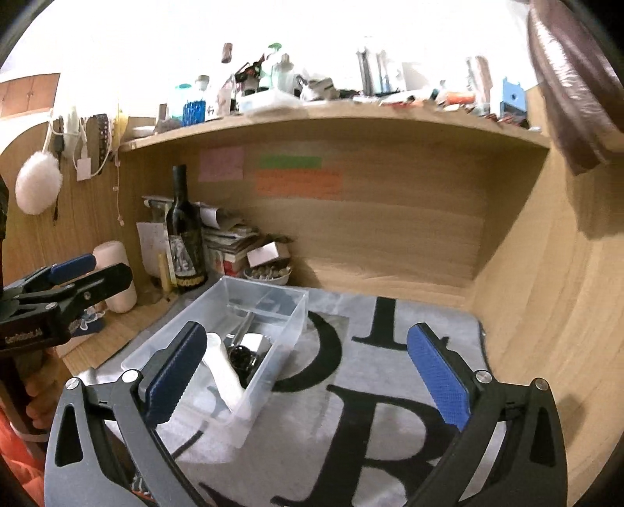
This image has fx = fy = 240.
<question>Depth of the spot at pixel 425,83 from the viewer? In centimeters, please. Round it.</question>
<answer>36 centimeters</answer>
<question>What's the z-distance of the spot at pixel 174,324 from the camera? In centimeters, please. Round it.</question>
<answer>30 centimeters</answer>
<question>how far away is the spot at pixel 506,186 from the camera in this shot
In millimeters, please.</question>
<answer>297 millimeters</answer>
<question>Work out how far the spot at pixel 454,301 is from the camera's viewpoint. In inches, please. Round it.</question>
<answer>19 inches</answer>
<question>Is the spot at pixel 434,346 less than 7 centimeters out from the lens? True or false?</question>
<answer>false</answer>
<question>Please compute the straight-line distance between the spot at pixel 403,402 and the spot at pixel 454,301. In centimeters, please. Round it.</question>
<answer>32 centimeters</answer>
